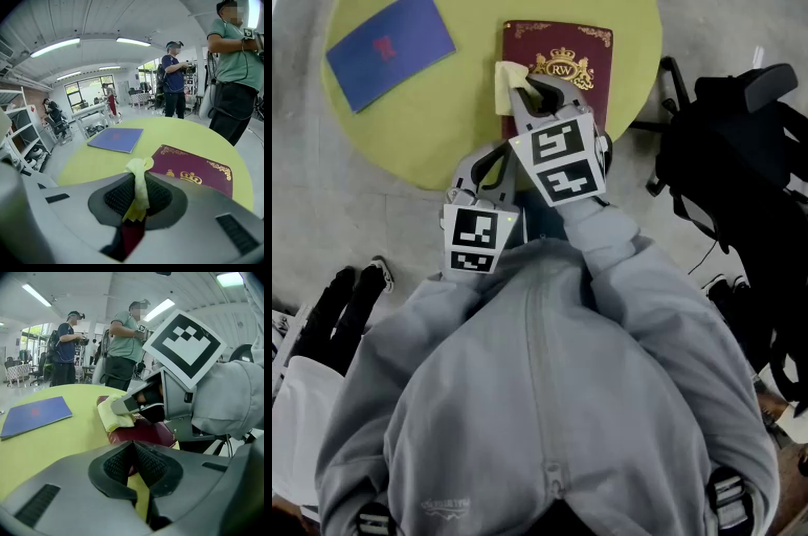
### Is the book at (200, 172) at less than 20 cm from the camera? True or false?
True

### Estimate depth: point (150, 114). Roughly is fine. Tell me briefly.
In this image, the depth of point (150, 114) is roughly 301 cm.

### I want to know how far the cloth at (139, 188) is from the camera. Roughly is fine. Tell me briefly.
The cloth at (139, 188) sits 9 cm from the camera.

### How far is point (131, 165) from me, looking through this camera? Roughly is fine. Tell me briefly.
From the viewpoint of this photo, point (131, 165) is 10 cm away.

### In this picture, how far from the camera is point (133, 170)? Roughly is fine. Tell me briefly.
The estimated depth of point (133, 170) from the camera is 10 cm.

### Is the separation between point (109, 97) and the camera under 230 cm? True or false?
False

### Out of point (135, 189) and point (159, 165), which one is the farther away? Tell me briefly.
Depth comparison of point (135, 189) and point (159, 165): the farther is point (159, 165).

### In this photo, does point (131, 135) lie less than 20 cm from the point the shot was taken from? True or false?
False

